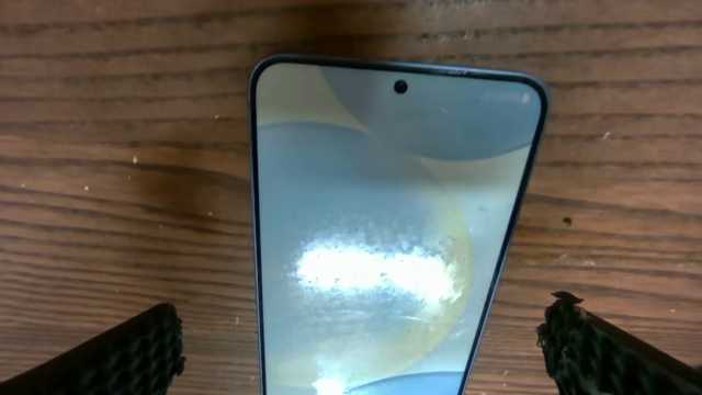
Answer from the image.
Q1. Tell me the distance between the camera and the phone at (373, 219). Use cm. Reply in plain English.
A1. Somewhere near 10.4 cm.

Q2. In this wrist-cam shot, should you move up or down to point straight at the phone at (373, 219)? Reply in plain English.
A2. It's up.

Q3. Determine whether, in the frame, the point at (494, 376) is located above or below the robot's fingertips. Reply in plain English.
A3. In the frame, the point at (494, 376) is below the robot's fingertips.

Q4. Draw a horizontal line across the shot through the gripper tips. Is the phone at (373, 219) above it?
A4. Yes.

